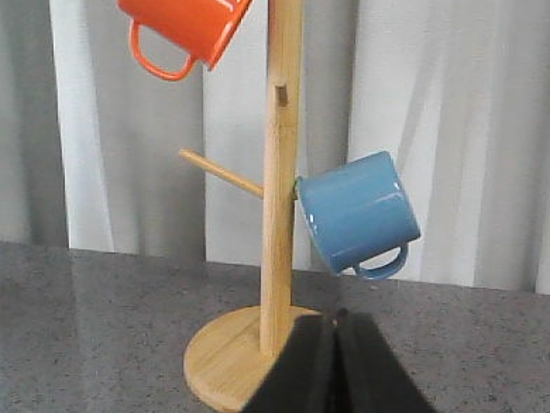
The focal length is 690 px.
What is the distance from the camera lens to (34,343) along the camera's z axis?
1.835 ft

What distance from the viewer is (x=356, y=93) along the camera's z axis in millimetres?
601

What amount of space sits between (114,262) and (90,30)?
0.217 meters

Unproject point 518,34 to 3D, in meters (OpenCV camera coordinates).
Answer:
(0.201, -0.143, 0.561)

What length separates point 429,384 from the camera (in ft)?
1.675

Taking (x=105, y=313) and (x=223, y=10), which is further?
(x=105, y=313)

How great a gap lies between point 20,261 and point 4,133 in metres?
0.124

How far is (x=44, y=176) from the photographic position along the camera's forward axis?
0.718 meters

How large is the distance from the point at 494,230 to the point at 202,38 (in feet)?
1.129

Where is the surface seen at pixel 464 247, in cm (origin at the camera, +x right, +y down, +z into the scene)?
(17.7, 3.8, 63.7)

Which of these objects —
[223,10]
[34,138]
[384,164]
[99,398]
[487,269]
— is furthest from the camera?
[34,138]

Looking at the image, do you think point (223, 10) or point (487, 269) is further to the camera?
point (487, 269)

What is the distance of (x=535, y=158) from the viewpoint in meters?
0.603

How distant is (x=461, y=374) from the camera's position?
0.521m

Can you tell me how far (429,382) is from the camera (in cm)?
51.2

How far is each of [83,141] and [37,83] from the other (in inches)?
3.13

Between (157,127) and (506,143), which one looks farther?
(157,127)

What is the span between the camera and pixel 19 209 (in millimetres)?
727

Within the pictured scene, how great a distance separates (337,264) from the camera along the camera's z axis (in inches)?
18.34

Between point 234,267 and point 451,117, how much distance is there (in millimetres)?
251

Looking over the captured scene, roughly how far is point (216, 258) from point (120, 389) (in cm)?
21.1

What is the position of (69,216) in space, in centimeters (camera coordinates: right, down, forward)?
(-20.0, 0.9, 70.3)

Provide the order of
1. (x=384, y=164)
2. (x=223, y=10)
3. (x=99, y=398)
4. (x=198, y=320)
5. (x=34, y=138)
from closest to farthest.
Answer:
(x=223, y=10) < (x=384, y=164) < (x=99, y=398) < (x=198, y=320) < (x=34, y=138)
